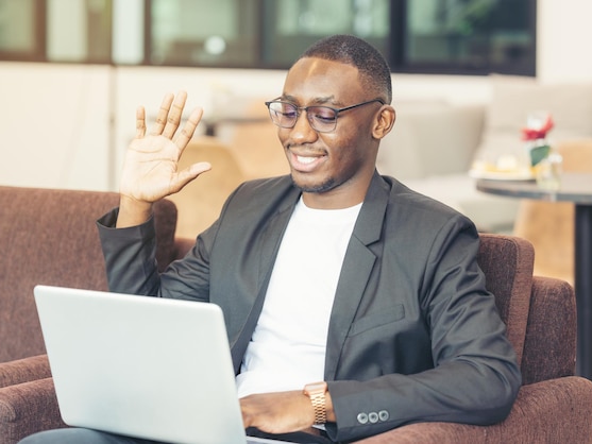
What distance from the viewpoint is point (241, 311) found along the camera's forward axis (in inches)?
85.5

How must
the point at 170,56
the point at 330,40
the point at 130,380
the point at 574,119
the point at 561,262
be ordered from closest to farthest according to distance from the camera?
the point at 130,380
the point at 330,40
the point at 561,262
the point at 574,119
the point at 170,56

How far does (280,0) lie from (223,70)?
0.66 meters

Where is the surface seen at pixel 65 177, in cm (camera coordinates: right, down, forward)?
(-180, -34, 881)

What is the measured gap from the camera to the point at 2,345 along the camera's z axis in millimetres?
2745

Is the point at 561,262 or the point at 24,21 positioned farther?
the point at 24,21

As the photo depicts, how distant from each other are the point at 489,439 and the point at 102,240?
0.85 m

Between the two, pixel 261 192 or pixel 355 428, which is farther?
pixel 261 192

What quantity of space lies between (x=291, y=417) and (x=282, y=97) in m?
0.61

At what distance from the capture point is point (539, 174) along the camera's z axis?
3.96 m

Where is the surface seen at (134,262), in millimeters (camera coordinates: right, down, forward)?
(-319, 81, 2231)

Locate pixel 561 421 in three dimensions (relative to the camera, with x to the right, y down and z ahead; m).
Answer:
(0.47, 0.36, 2.03)

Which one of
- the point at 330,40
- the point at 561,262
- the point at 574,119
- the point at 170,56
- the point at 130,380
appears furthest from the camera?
the point at 170,56

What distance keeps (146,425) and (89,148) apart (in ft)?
23.3

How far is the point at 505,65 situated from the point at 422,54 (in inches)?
23.4

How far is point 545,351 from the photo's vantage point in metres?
2.19

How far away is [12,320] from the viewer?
2.74m

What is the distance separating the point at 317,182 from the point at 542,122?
88.7 inches

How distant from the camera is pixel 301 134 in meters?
2.07

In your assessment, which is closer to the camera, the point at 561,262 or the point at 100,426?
the point at 100,426

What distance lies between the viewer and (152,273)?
2.27 metres

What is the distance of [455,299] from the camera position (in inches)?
76.7

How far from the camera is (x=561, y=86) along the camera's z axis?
6.75 m
